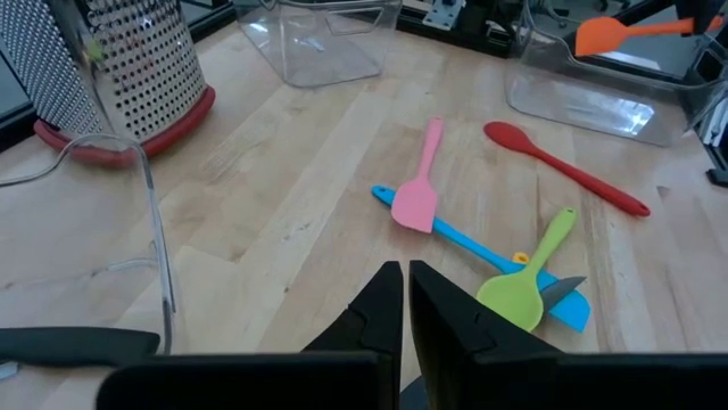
At what distance from the camera does the surface at (640, 261) appear?
1. 59 centimeters
2. 19 centimeters
3. 34 centimeters
4. 11 centimeters
3
the surface at (189, 201) or the surface at (162, 304) nearer to camera
1. the surface at (162, 304)
2. the surface at (189, 201)
1
distance camera the surface at (54, 218)
1. 60 centimeters
2. 124 centimeters
3. 29 centimeters
3
Straight-line distance, the surface at (54, 218) to the surface at (189, 201)?
1. 10 centimeters
2. 20 centimeters
1
depth of the surface at (625, 344)
1. 28 centimeters
2. 8 centimeters
3. 15 centimeters
1
